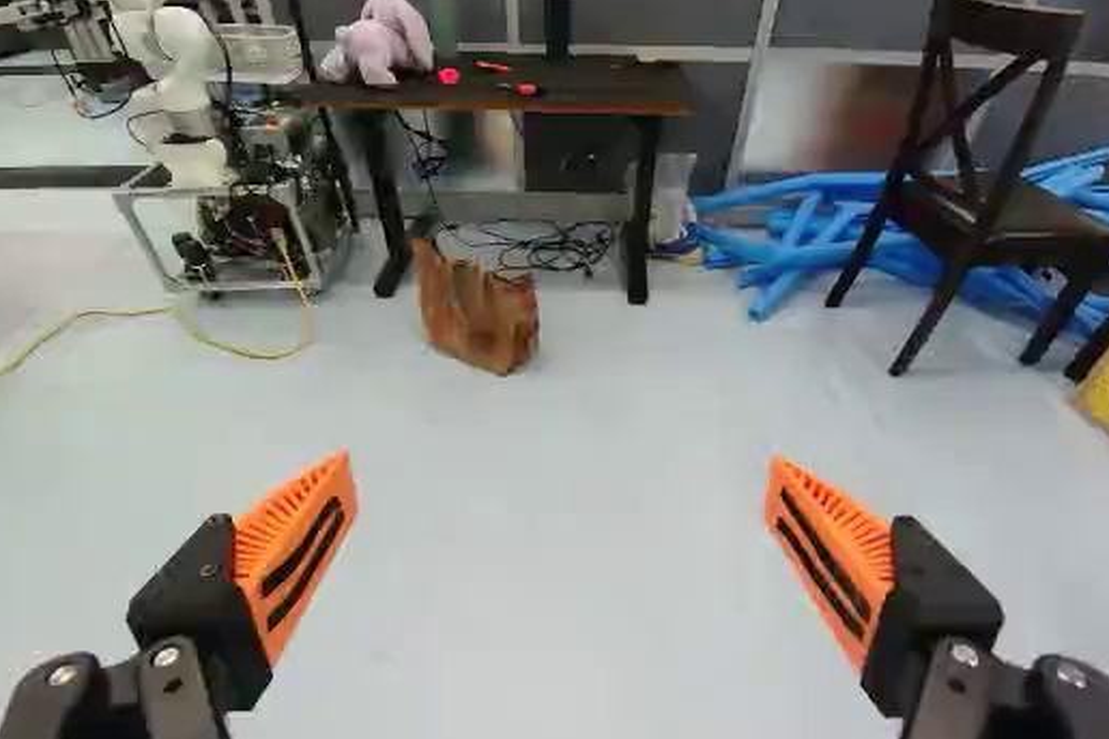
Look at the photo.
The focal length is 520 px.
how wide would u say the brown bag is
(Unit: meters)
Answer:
0.37 meters
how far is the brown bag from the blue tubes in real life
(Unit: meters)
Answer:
1.13 meters
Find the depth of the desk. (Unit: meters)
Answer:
1.38 meters
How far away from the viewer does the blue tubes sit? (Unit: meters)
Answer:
1.78 meters
